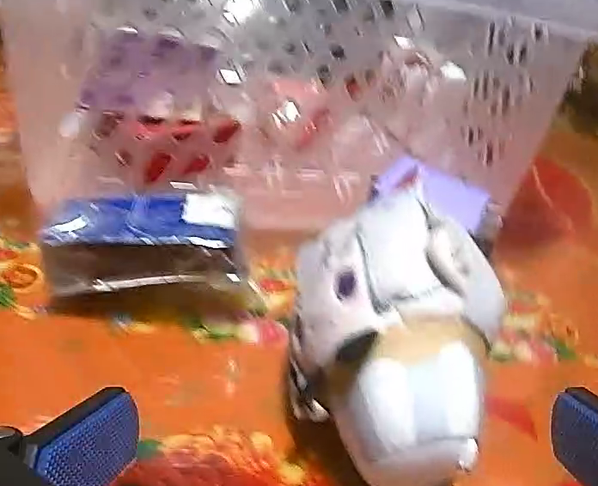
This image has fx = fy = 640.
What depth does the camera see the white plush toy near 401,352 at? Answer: 15.4 centimetres.
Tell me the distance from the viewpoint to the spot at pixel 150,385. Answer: 20.3 centimetres.
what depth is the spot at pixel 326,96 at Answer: 25.0 centimetres.
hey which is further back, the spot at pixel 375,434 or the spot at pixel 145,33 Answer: The spot at pixel 145,33.
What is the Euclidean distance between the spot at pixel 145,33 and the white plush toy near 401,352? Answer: 15.2 centimetres.
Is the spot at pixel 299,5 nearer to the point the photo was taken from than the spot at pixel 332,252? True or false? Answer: False.
